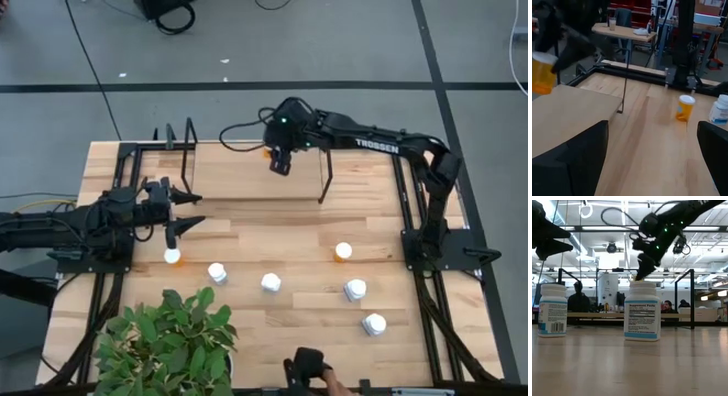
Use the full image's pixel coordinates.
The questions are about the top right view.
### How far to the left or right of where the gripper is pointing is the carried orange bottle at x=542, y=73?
left 179 mm

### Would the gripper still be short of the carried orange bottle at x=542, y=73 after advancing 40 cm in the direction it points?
no

